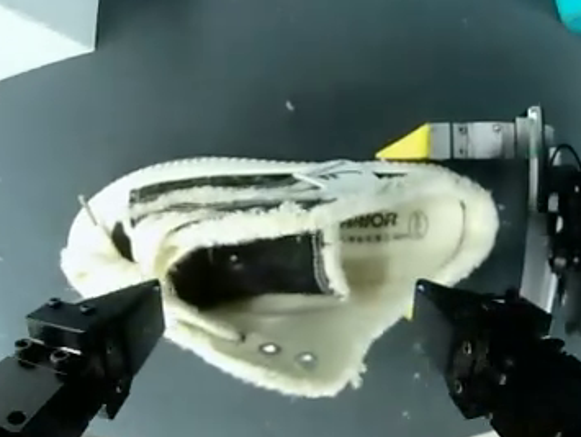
Depth check: which is nearer the camera, pixel (x=38, y=295) or the shoe near (x=293, y=257)? Tell me briefly.
Answer: Should be the shoe near (x=293, y=257).
Tell me the distance from the viewpoint to pixel (x=264, y=313). In cm, please. Tell me briefly.
Answer: 17.5 centimeters or so.
Tell me the distance between the shoe near (x=293, y=257) and pixel (x=373, y=328). In cm, please. Tell me briefly.
Answer: roughly 5.4 centimeters
What depth does the camera see pixel (x=218, y=10) at (cm)? Tell me briefly.
Answer: 20.1 centimeters from the camera.
Checking: how far is pixel (x=256, y=421) from my camera right now (cm)? Tell me briefly.
Answer: Somewhere near 26.2 centimeters.
Could you check which is nearer to the camera, pixel (x=373, y=328) or pixel (x=478, y=25)? Tell me briefly.
Answer: The closer one is pixel (x=373, y=328).
What's the distance from my viewpoint to pixel (x=45, y=231) (cm)? Tell me briefly.
Answer: Roughly 23.5 centimeters.
